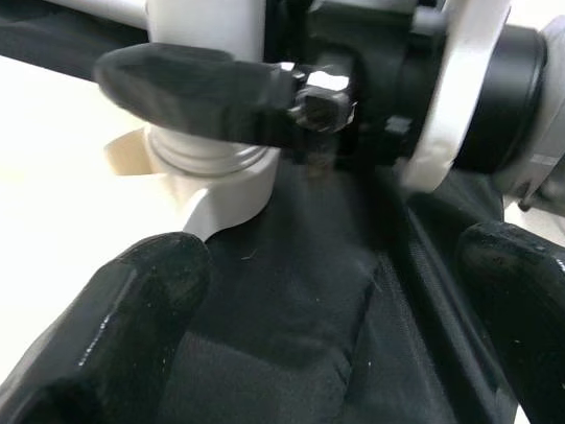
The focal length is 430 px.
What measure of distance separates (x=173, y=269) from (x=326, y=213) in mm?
127

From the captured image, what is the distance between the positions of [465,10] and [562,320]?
72 mm

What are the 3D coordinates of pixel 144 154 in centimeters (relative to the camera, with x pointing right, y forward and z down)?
(-5.7, 17.9, -2.4)

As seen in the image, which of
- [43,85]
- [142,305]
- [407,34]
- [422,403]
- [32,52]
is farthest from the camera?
[32,52]

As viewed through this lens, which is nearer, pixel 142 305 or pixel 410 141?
pixel 142 305

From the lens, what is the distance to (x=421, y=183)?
0.125 meters

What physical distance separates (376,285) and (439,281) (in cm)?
2.9

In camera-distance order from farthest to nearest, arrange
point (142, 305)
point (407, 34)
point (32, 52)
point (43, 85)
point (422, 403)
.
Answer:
point (32, 52) > point (43, 85) > point (422, 403) > point (407, 34) > point (142, 305)

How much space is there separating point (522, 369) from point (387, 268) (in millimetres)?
113

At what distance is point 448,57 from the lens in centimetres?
10.3

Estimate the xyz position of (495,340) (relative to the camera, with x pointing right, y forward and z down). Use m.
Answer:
(0.043, 0.084, 0.026)

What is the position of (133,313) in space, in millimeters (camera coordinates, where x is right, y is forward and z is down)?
(-23, 65, 15)

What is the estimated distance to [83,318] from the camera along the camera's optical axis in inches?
2.45

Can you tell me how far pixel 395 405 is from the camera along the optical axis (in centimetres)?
15.2

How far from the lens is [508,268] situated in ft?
0.259

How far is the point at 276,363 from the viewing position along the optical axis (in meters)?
0.154

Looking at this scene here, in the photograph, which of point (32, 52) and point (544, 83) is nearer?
point (544, 83)

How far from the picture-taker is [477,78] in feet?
0.336

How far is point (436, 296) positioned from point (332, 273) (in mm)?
45

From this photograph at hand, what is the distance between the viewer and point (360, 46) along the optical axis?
10.9cm

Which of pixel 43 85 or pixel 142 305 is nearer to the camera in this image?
pixel 142 305

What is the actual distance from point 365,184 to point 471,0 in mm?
124

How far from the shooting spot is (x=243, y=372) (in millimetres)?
151
